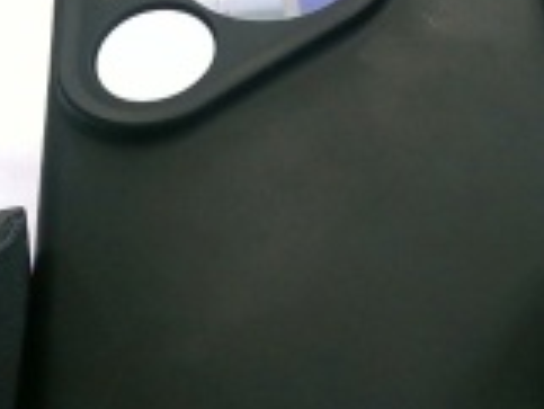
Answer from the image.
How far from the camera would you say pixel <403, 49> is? 10.3 centimetres
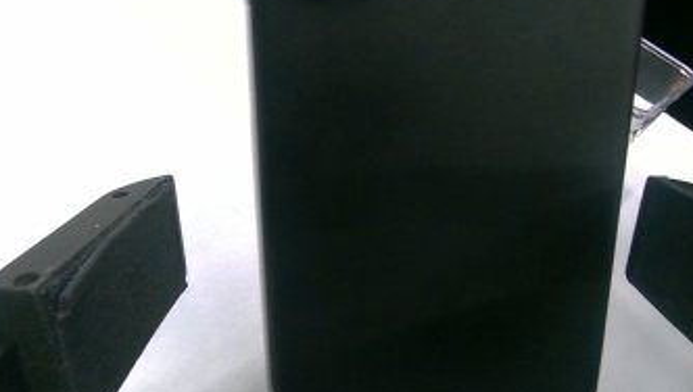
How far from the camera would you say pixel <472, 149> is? 7.6 centimetres
